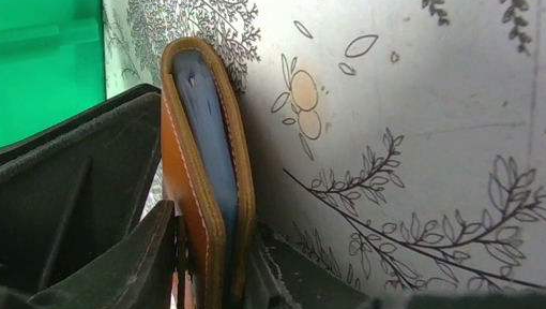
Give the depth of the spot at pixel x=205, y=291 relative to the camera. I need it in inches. 4.7
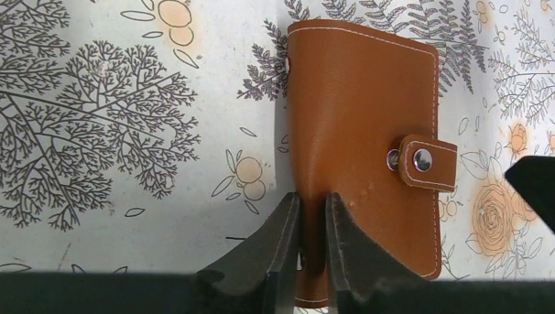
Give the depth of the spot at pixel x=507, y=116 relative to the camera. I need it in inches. 8.9
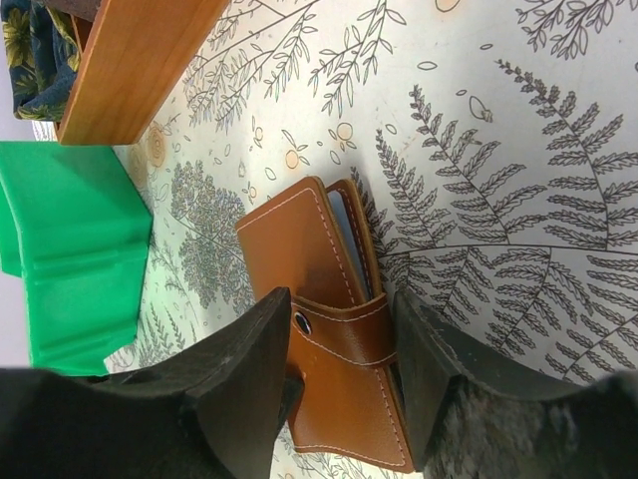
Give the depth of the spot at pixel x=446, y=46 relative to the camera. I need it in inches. 4.9
